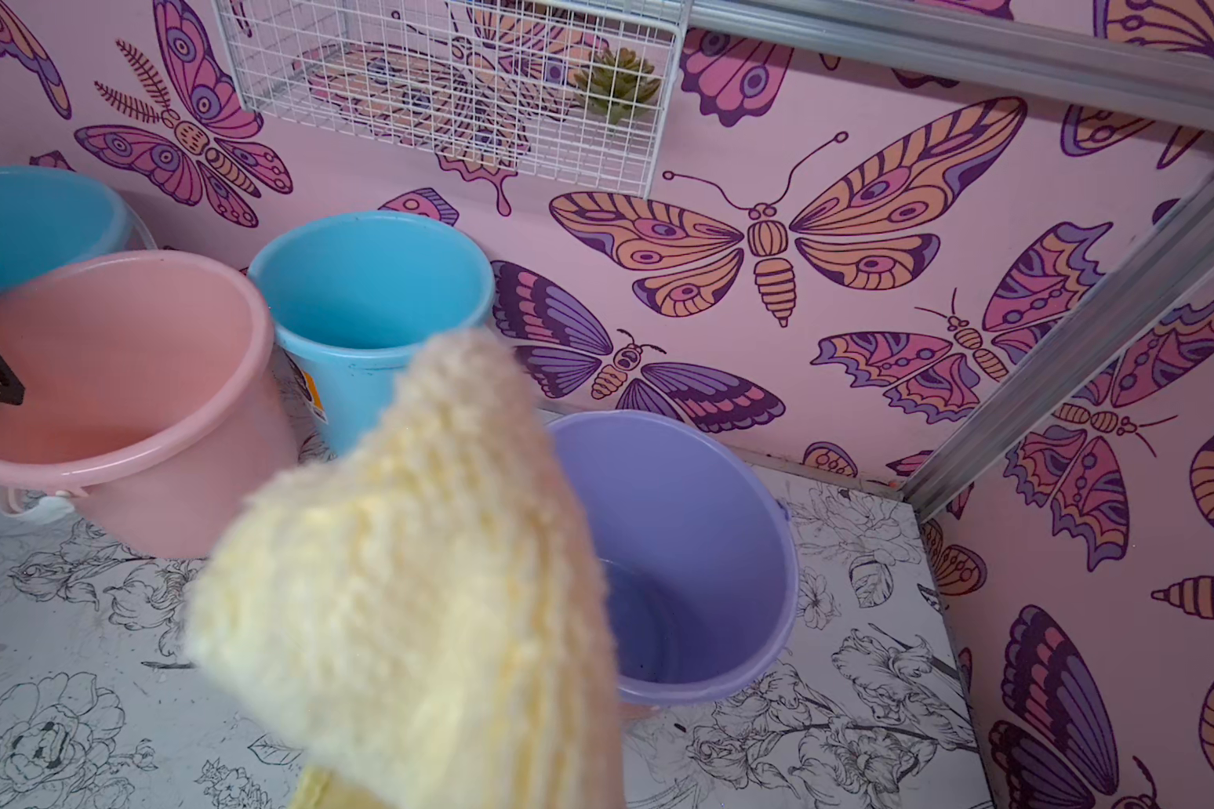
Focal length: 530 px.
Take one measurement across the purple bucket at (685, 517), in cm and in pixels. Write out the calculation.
Physical span ≈ 19.8 cm
Edge pixels: (652, 414), (728, 695)
Apparent span = √((728 - 652)² + (695 - 414)²) = 291 px
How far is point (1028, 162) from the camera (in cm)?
41.6
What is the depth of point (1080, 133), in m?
0.397
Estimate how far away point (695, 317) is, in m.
0.569
